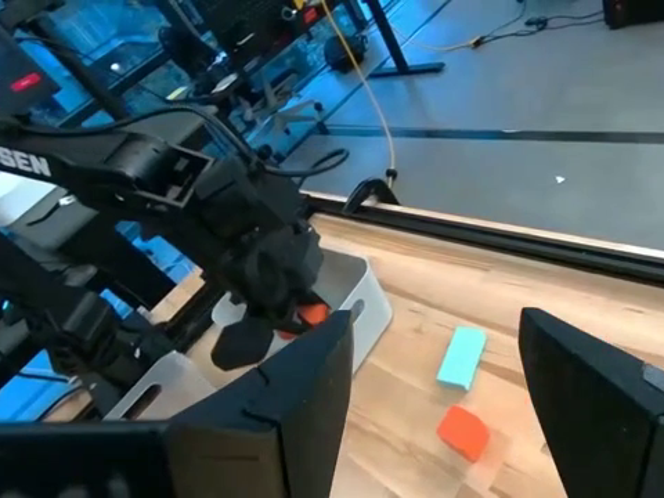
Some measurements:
[request] So is the teal block at (461,361) left of the fingers, or right of them?
[reply] right
[request] So is the red block at (464,430) left of the fingers, or right of them?
[reply] right
[request] Would the teal block at (461,361) remain out ahead of the end effector after it moves 10 cm forward? Return a boolean.
[reply] true
